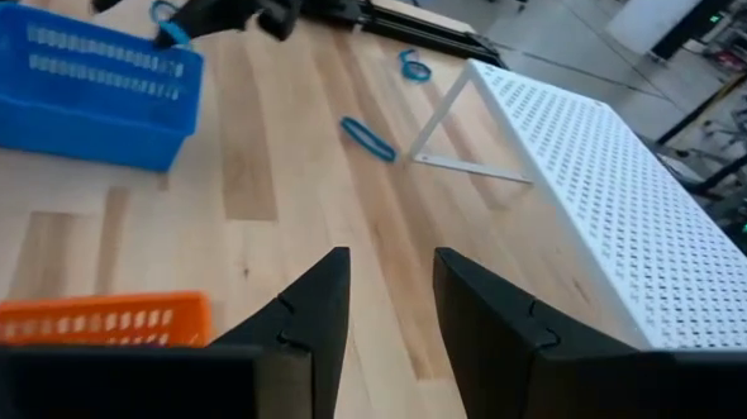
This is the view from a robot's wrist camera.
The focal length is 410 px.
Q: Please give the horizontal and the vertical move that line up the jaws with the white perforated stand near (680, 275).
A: Right: 22.8 centimeters, down: 10.6 centimeters.
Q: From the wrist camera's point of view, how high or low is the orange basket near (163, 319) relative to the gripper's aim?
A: Down: 9.3 centimeters.
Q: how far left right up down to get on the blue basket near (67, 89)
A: Left: 26.4 centimeters, up: 1.5 centimeters.
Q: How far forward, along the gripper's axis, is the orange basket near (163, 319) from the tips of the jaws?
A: 9.6 centimeters.
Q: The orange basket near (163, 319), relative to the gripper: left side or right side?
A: Left.
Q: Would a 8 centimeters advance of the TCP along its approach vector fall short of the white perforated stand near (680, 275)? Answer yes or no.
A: Yes.
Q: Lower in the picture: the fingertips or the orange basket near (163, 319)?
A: The orange basket near (163, 319).
